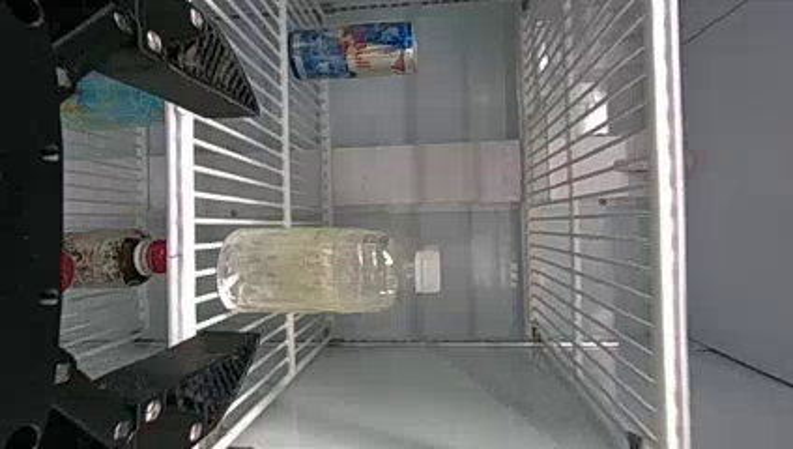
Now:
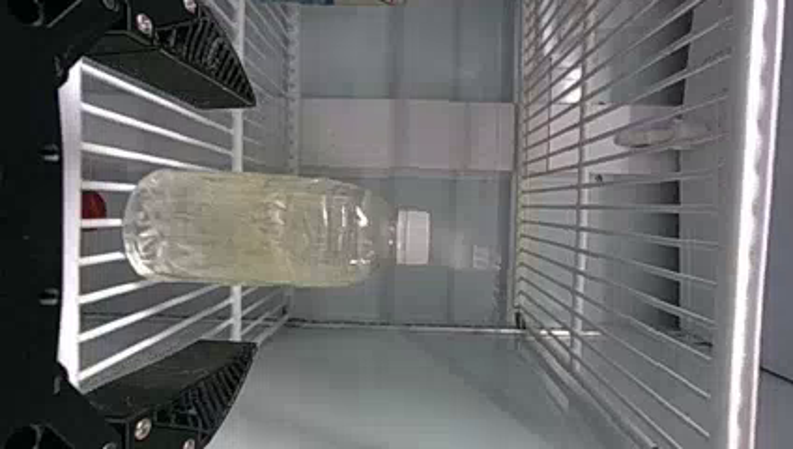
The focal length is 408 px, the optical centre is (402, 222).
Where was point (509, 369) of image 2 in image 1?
[523, 377]
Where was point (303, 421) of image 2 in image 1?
[349, 421]
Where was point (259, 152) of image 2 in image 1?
[300, 199]
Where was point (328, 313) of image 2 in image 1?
[364, 334]
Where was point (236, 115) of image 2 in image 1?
[285, 175]
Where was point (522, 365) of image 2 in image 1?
[535, 374]
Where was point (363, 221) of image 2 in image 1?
[389, 261]
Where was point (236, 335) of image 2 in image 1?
[290, 354]
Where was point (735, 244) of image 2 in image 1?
[659, 269]
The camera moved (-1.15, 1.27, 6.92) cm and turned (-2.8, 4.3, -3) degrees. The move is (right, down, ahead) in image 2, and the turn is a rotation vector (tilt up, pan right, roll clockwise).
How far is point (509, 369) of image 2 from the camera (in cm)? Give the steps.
Match in image 1: (523, 377)
Lens distortion: small
With the camera's turn undone = (523, 377) rotated by (2.8, -4.3, 3) degrees = (481, 357)
Shift in x = 481 - 509 = -28 px
Pixels from centre = 481 - 402 = 79 px
Depth = (focal length · move right - pixels from centre · move ahead) / shift = (408 · (-1.15) - 79 · 6.92) / (-28) = (-469.2 - 546.68) / (-28) = -1015.88 / (-28) = 36.3 cm
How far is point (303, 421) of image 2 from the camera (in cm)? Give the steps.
Match in image 1: (349, 421)
Lens distortion: small
With the camera's turn undone = (349, 421) rotated by (2.8, -4.3, 3) degrees = (309, 396)
Shift in y = 396 - 421 = -25 px
Pixels from centre = 396 - 222 = 174 px
Depth = (focal length · move down - pixels from centre · move ahead) / shift = (408 · 1.27 - 174 · 6.92) / (-25) = (518.16 - 1204.08) / (-25) = -685.92 / (-25) = 27.4 cm
